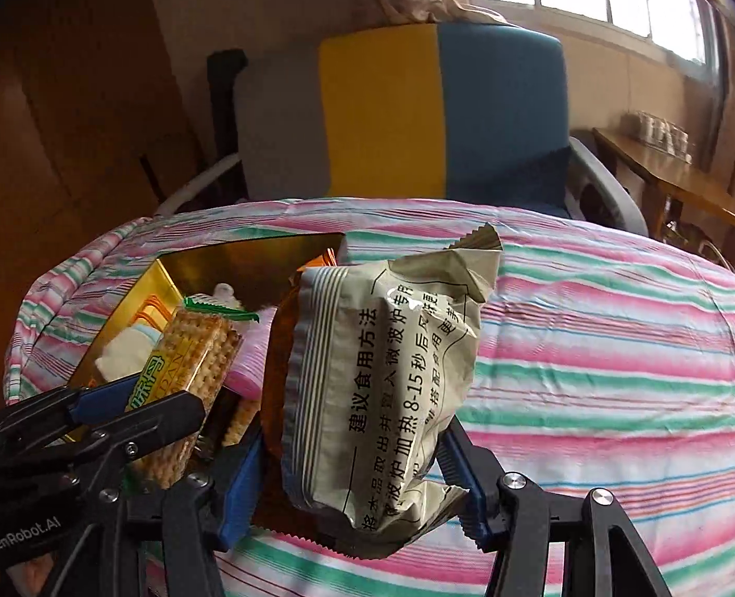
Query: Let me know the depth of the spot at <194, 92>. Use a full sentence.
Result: Relative to the camera, the spot at <194, 92> sits at a depth of 46.2 inches.
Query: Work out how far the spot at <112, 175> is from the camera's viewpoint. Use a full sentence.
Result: The spot at <112, 175> lies at roughly 37.2 inches from the camera.
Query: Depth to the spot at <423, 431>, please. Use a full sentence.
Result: The spot at <423, 431> has a depth from the camera of 3.1 inches.
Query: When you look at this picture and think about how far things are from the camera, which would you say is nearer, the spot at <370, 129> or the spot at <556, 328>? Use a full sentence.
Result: Looking at the spot at <370, 129> and the spot at <556, 328>, what sits nearer the lens is the spot at <556, 328>.
